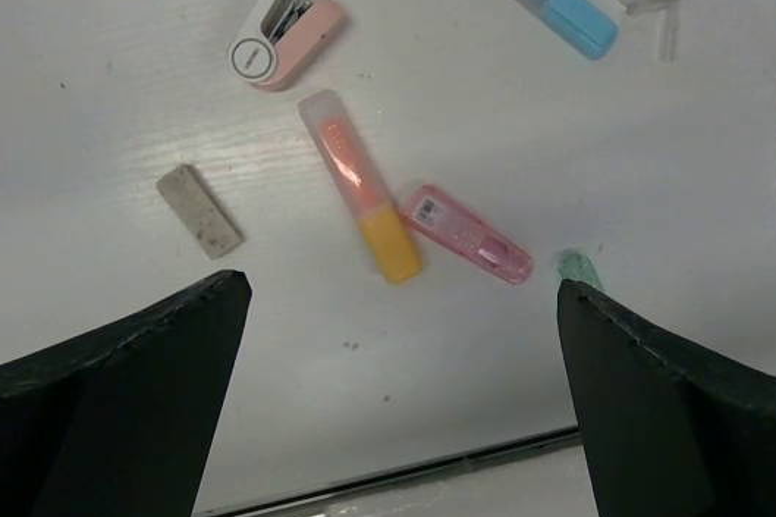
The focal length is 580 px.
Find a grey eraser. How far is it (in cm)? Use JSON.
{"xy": [179, 188], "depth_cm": 32.2}
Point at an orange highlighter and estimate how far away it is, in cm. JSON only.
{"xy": [368, 200], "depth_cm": 32.7}
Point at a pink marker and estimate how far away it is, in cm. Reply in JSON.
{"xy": [433, 212], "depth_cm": 33.3}
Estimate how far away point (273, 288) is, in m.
0.342
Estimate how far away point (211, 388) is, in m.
0.128
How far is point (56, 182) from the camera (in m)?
0.325
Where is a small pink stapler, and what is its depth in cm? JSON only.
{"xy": [286, 28], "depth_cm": 30.8}
